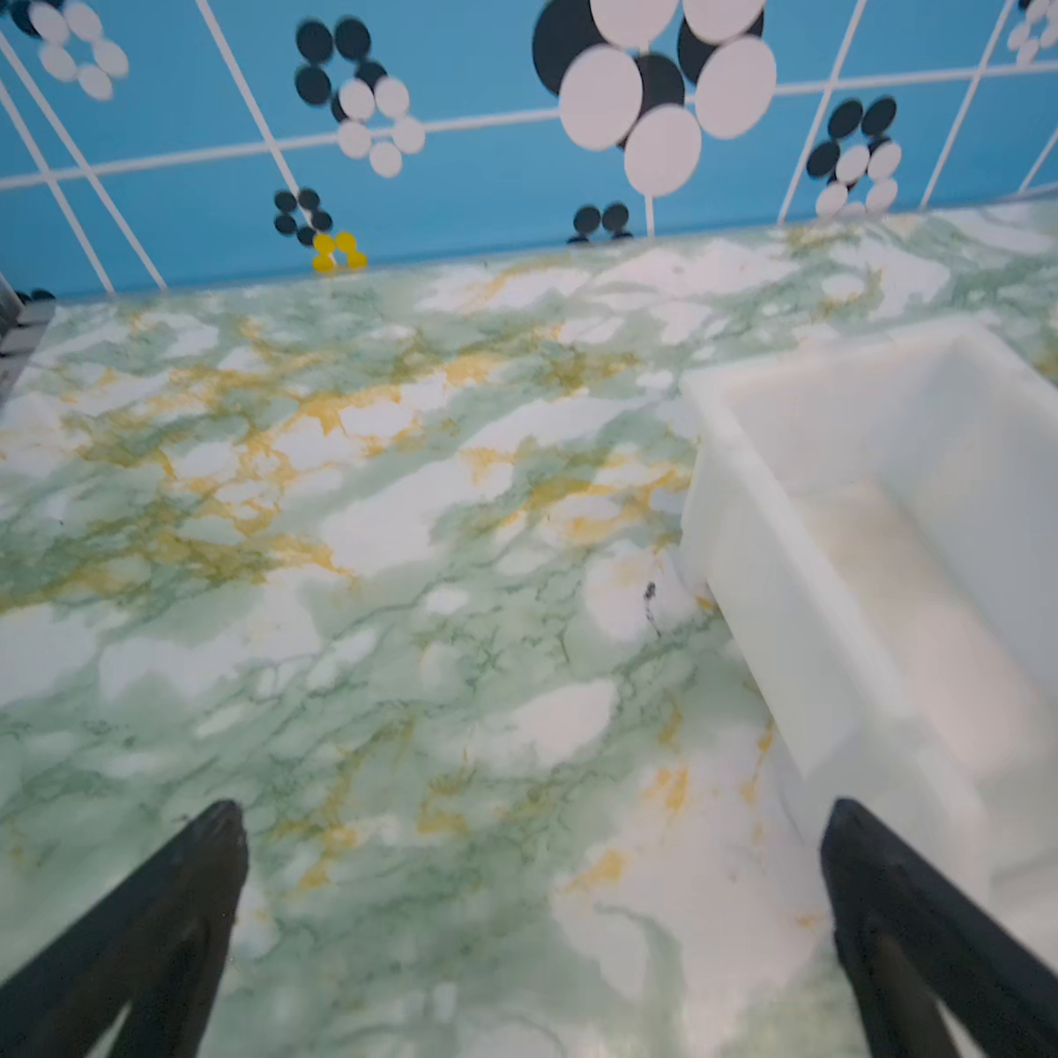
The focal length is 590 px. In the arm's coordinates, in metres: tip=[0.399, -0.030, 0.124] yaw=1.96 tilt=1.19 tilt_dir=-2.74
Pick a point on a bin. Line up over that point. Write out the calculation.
Bin: pixel (931, 596)
Spot straight below the gripper: (531, 940)
Gap right in the image ~ 0.166 m
Gap up in the image ~ 0.105 m
Image right, in the arm's axes = (cos(yaw), sin(yaw)) = (cos(1.96), sin(1.96)) = (-0.379, 0.925)
Image up, in the arm's axes = (-sin(yaw), cos(yaw)) = (-0.925, -0.379)
Move = gap right * image right + gap up * image up = 0.166 * (-0.379, 0.925) + 0.105 * (-0.925, -0.379) = (-0.160, 0.114) m
Goal = tip + move = (0.399, -0.030) + (-0.160, 0.114) = (0.239, 0.084) m
Distance to move = sqrt((-0.160)**2 + 0.114**2) = 0.196 m
Already lined up (within 0.02 m)? 0.196 >= 0.02, so no
